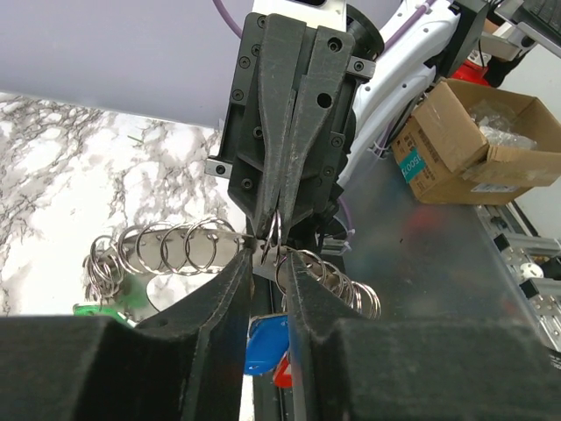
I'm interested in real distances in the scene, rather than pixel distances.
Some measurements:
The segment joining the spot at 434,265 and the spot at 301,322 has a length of 25.1 in.
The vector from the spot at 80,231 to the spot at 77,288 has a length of 3.4 in.
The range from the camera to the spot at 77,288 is 16.9 in.
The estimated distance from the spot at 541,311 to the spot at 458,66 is 19.9 in.
